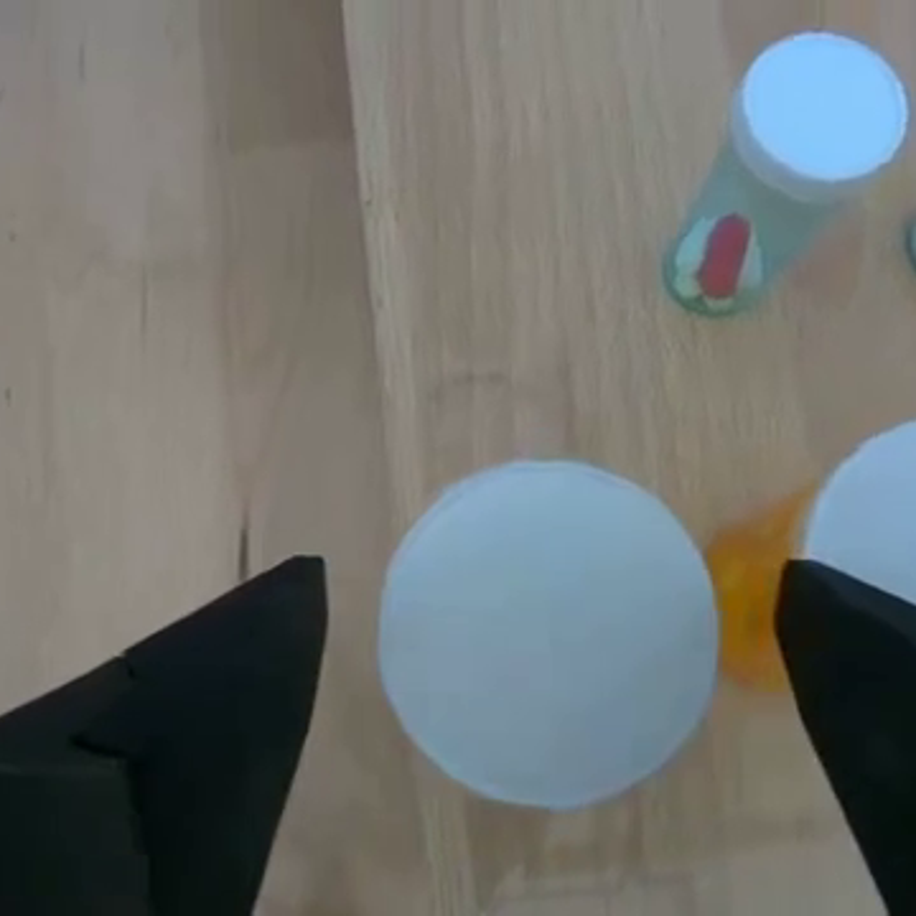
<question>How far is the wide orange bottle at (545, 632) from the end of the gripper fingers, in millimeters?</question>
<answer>Approximately 4mm</answer>
